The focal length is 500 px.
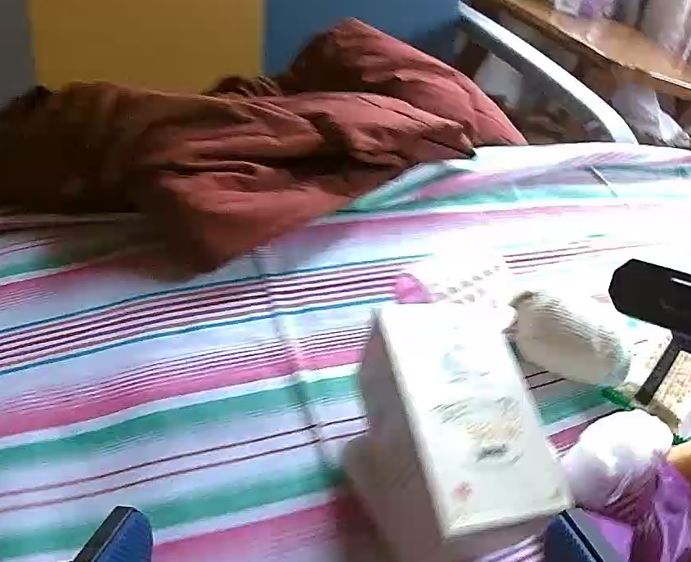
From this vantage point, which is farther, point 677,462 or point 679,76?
point 679,76

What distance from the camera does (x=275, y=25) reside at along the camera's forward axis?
76.7cm

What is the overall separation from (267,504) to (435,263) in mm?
156

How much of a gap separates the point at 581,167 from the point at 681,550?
1.263 ft

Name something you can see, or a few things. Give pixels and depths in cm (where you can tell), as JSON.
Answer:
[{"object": "clear bag", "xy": [616, 458]}, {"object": "cream carton box", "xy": [464, 425], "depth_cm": 16.7}, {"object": "brown cloth", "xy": [227, 164], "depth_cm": 30.3}, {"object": "striped tablecloth", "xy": [186, 384], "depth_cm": 23.9}]

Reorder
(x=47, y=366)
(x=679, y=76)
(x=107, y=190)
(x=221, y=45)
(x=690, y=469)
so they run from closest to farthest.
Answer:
(x=690, y=469)
(x=47, y=366)
(x=107, y=190)
(x=221, y=45)
(x=679, y=76)

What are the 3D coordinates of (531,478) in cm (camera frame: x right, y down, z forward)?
(6.5, 6.6, 15.6)

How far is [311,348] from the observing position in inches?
10.52

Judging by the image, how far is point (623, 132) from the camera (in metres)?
0.61

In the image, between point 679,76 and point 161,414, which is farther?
point 679,76

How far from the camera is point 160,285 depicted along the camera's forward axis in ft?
0.93

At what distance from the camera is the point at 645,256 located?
1.264 ft

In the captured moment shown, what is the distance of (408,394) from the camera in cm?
17.3

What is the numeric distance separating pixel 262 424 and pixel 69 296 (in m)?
0.15

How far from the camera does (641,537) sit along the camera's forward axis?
17.4cm

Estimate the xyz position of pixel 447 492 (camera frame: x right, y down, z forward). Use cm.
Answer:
(3.3, 6.6, 14.8)

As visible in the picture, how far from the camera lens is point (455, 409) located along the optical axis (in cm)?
17.1

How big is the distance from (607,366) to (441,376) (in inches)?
5.35
